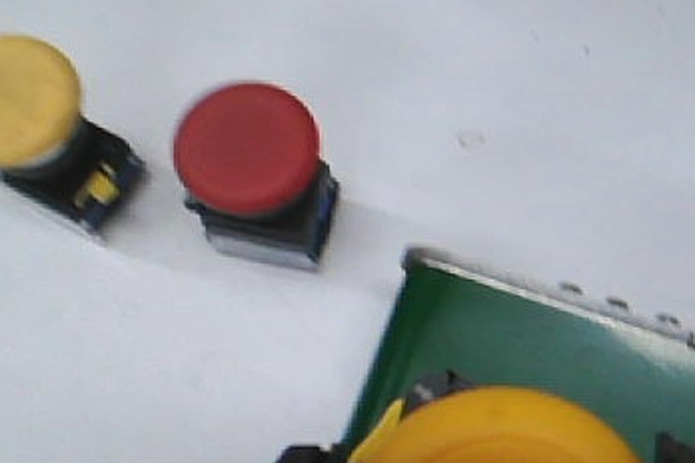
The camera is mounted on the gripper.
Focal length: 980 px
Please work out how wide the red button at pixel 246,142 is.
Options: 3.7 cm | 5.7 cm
3.7 cm

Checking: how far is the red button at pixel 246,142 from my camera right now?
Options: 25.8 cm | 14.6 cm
25.8 cm

